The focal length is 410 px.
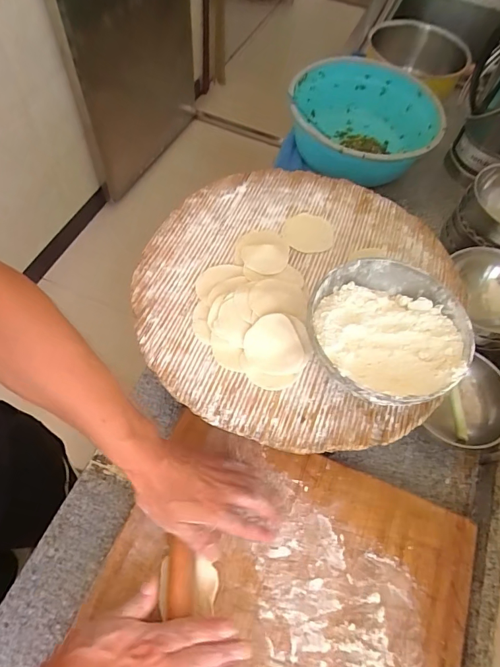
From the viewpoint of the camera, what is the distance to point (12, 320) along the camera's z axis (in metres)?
0.340

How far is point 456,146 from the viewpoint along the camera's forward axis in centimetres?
79.0

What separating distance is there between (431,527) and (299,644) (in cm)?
20.1

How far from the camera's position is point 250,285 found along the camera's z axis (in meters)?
0.510

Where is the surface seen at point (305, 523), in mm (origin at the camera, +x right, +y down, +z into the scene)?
(66, 226, 488)

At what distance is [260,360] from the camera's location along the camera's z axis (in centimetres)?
47.3

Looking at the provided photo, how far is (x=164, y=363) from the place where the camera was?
468mm

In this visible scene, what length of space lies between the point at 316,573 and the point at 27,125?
134.1cm

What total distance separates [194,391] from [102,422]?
0.333 feet

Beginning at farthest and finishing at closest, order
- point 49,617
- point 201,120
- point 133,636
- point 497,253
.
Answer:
point 201,120 > point 497,253 > point 49,617 > point 133,636

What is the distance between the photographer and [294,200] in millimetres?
604

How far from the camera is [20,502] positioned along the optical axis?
20.52 inches

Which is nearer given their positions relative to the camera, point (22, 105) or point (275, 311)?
point (275, 311)

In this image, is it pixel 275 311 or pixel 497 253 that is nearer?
pixel 275 311

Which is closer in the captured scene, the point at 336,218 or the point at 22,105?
the point at 336,218

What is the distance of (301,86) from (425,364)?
0.630m

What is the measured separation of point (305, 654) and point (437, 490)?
0.836 feet

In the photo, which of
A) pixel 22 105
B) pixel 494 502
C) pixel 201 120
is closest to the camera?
pixel 494 502

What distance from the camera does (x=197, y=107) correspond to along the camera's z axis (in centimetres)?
203.8

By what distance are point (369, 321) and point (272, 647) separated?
0.360 m

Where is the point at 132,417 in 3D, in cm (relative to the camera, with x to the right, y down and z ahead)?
(-12.2, 8.7, 42.5)

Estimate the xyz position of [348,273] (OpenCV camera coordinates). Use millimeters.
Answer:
(114, -70, 474)

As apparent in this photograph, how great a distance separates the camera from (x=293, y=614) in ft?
1.451
